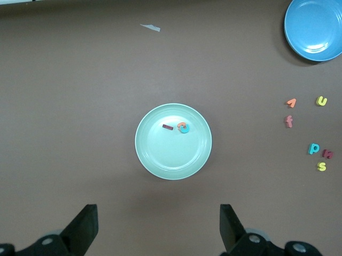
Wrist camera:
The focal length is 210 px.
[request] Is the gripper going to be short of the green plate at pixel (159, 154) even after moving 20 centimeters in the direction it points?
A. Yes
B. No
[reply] A
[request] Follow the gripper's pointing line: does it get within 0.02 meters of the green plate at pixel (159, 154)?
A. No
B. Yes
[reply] A
